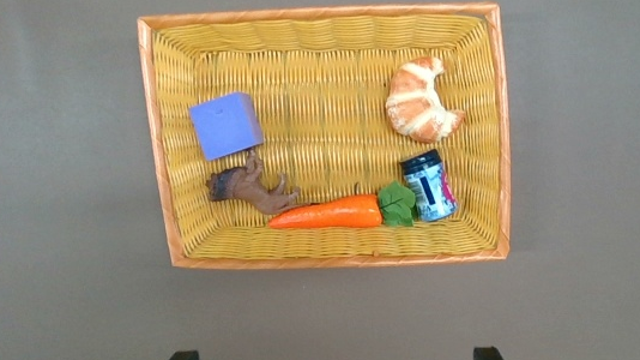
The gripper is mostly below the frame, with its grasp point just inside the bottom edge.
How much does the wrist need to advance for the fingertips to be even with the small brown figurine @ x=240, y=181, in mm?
389 mm forward.
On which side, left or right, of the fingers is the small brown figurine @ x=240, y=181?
Left for the small brown figurine @ x=240, y=181.
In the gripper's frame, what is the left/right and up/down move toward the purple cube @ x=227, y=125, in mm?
To line the gripper up with the purple cube @ x=227, y=125 in its own frame, it should move 142 mm to the left and 86 mm up.
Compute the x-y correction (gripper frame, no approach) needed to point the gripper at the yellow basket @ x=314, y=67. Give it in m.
Shift 0.051 m to the left and 0.156 m up.
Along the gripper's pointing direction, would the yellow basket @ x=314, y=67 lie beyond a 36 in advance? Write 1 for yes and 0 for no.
0
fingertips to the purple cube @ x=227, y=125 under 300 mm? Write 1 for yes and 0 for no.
0
